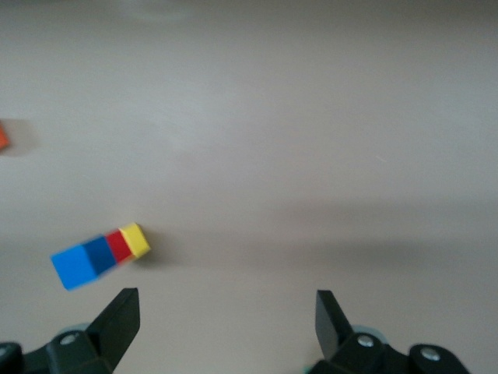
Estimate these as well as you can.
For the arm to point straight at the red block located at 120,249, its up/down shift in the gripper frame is 6.5 centimetres down.
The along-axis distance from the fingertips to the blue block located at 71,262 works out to 21.6 centimetres.
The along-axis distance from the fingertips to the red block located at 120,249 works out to 28.2 centimetres.
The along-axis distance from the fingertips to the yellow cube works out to 33.0 centimetres.
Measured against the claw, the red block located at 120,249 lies left.
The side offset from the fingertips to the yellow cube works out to 17.9 centimetres to the left.
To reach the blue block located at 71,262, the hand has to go left.
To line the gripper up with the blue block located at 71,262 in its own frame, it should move 21.7 centimetres to the left and 6.1 centimetres down.
